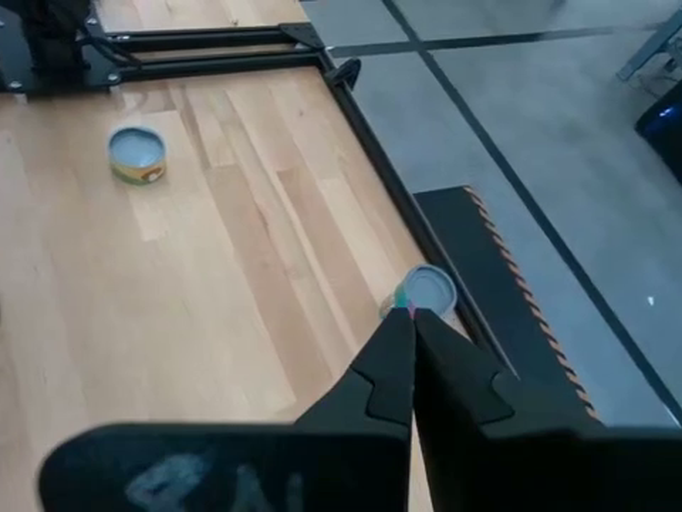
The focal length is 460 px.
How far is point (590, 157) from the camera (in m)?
2.38
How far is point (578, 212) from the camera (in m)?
2.15
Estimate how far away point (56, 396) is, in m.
0.43
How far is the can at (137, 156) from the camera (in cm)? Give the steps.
True span ≈ 7.1 cm
Endpoints: (137, 127), (137, 184)
Span in the image = 184 − 127 = 57 px
Depth = focal length × true span ÷ span in the image = 460 × 7.1 ÷ 57 = 57.3 cm
